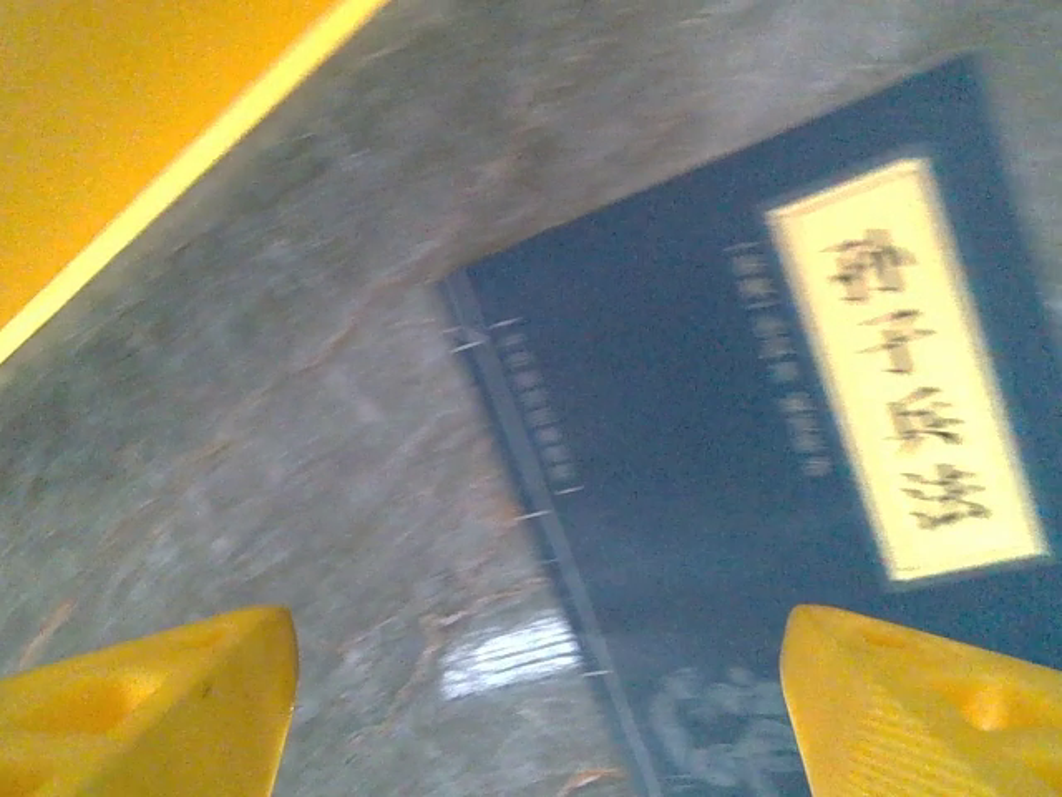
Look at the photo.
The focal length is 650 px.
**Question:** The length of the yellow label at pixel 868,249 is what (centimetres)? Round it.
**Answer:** approximately 9 cm

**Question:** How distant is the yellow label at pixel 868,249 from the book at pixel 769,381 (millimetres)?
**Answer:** approximately 35 mm

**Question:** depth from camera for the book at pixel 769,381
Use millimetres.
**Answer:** approximately 152 mm

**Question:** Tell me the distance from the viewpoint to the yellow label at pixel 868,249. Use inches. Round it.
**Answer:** approximately 6 in

